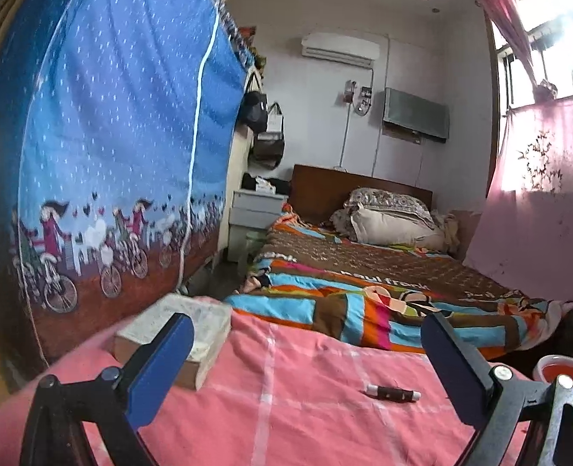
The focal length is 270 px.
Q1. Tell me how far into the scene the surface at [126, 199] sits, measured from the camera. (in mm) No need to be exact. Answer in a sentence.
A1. The depth is 683 millimetres.

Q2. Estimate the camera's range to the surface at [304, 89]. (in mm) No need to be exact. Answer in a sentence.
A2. It's about 2403 millimetres away.

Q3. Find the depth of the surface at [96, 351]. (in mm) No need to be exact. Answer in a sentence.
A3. Its depth is about 194 millimetres.

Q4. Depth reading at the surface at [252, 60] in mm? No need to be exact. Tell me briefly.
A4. Depth: 1652 millimetres.

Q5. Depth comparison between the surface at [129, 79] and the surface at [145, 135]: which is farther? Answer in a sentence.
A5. The surface at [145, 135] is farther.

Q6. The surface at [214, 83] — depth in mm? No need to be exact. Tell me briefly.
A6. Roughly 1151 millimetres from the viewpoint.

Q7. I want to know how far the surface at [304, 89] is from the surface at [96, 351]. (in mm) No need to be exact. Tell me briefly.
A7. 2728 millimetres

